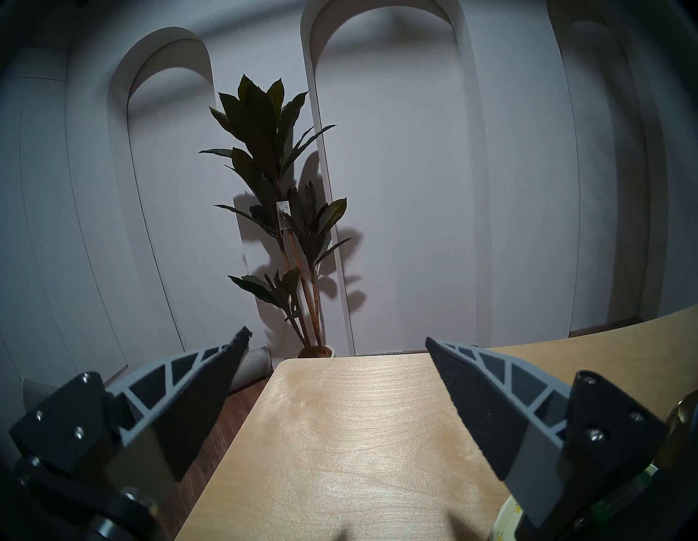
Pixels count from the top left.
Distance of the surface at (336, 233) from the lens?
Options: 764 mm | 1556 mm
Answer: 1556 mm
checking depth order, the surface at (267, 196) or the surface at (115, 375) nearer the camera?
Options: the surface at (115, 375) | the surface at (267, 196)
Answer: the surface at (267, 196)
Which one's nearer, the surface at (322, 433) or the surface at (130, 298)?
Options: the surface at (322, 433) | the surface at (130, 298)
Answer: the surface at (322, 433)
